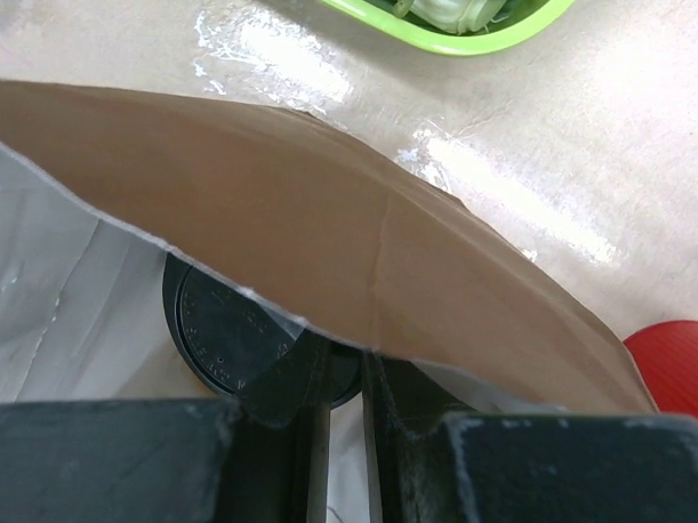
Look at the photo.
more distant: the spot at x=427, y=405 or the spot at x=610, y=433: The spot at x=427, y=405.
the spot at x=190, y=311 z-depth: 162 mm.
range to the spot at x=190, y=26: 301 mm.
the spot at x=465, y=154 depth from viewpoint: 299 mm.
